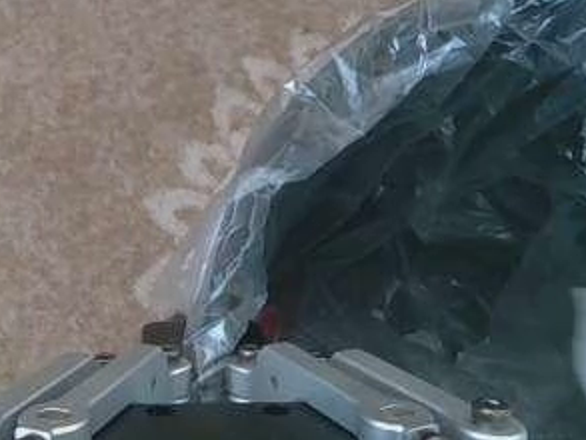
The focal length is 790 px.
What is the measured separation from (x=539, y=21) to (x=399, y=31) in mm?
39

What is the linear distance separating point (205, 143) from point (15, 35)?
157mm

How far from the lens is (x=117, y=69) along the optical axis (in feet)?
1.783

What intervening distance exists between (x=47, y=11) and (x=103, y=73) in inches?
2.64

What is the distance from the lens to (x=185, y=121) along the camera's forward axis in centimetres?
54.1

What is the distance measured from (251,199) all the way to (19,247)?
1.128 feet

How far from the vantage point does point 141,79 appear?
1.789 ft

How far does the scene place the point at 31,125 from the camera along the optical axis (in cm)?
50.8

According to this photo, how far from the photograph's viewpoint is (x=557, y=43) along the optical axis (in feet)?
0.700

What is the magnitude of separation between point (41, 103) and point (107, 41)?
7.1 cm

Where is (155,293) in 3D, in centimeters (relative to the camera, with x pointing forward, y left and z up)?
(48.8, 8.6, -4.5)

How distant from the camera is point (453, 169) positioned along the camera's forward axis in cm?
24.0

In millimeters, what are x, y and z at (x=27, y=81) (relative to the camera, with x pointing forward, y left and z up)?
(520, 183, 96)

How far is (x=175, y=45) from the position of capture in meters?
0.565

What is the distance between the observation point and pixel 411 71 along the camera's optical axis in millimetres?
190

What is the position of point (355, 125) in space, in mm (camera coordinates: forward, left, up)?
(183, -14, 22)

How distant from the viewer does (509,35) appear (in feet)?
0.673
